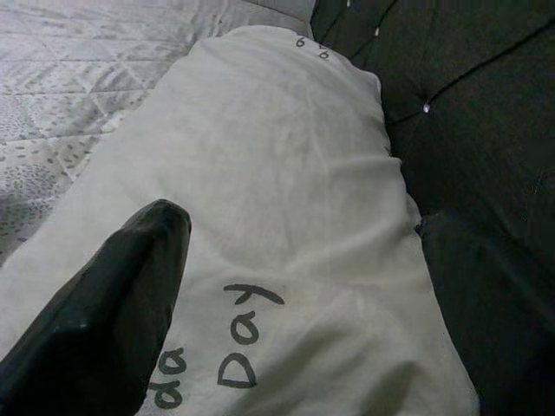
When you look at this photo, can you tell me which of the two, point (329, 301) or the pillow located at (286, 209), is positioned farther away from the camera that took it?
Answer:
The pillow located at (286, 209)
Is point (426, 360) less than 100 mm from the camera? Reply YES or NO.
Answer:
NO
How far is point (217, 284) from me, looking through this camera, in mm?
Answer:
Around 209 mm
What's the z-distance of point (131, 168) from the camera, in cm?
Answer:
Around 28.3 cm
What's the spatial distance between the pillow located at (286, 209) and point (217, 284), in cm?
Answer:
Around 7.7 cm
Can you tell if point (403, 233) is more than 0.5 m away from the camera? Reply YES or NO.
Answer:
NO
